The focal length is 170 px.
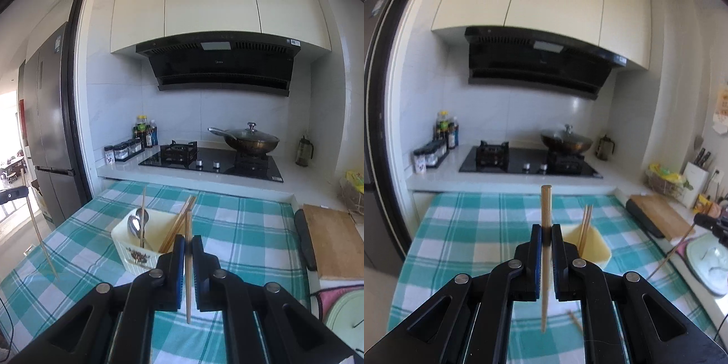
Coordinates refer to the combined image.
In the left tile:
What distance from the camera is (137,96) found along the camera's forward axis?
119.4 cm

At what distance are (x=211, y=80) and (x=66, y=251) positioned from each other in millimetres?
1165

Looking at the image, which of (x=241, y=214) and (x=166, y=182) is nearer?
(x=241, y=214)

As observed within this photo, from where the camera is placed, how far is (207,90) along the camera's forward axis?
3.555ft

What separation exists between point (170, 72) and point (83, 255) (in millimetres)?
1105

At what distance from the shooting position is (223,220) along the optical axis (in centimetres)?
57.1

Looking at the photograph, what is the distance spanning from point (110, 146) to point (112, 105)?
288 mm

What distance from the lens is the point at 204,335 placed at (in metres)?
0.23

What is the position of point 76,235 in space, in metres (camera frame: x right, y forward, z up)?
(-0.374, 0.502, -0.181)

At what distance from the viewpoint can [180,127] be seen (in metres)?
1.26

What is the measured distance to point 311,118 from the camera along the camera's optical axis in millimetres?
840

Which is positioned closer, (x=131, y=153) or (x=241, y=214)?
(x=241, y=214)

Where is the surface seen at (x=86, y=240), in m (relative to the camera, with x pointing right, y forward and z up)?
(-0.318, 0.484, -0.189)

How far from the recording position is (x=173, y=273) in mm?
74

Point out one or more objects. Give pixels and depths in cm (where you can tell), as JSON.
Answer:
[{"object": "cream utensil holder", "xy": [145, 251], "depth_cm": 31.0}, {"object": "wooden cutting board", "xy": [335, 240]}, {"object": "fridge", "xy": [49, 126], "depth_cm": 88.3}, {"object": "lidded wok", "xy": [251, 141], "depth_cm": 75.4}]

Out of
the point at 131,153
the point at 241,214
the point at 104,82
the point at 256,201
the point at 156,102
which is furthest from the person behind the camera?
the point at 156,102

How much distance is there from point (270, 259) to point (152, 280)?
451mm

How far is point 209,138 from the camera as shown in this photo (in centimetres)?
122.6
